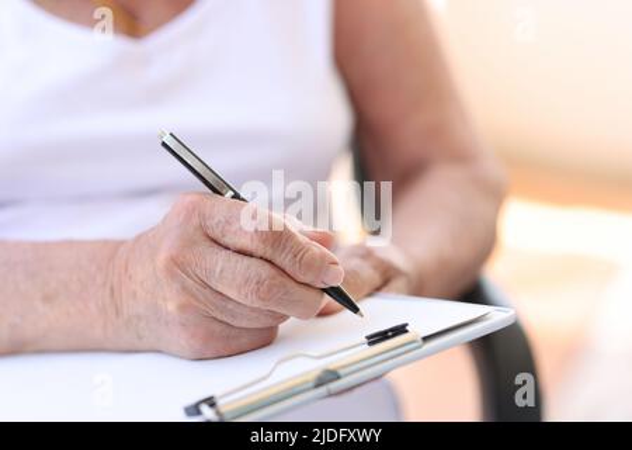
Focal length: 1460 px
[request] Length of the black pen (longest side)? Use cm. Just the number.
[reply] 14.7
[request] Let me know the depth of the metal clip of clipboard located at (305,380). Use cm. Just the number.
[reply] 74.3
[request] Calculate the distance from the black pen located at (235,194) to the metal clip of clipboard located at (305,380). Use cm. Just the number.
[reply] 12.0
